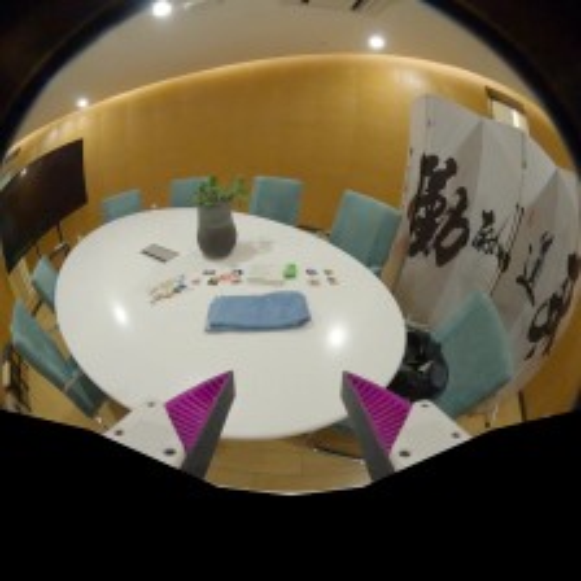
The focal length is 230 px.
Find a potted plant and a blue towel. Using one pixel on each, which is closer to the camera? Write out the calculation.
Potted plant: at (216, 232), depth ~ 98.7 cm
Blue towel: at (286, 309), depth ~ 80.1 cm
Comparison: 80.1 < 98.7
Answer: blue towel
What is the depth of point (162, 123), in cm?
227.8
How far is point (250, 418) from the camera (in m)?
0.494
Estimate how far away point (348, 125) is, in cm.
212.3
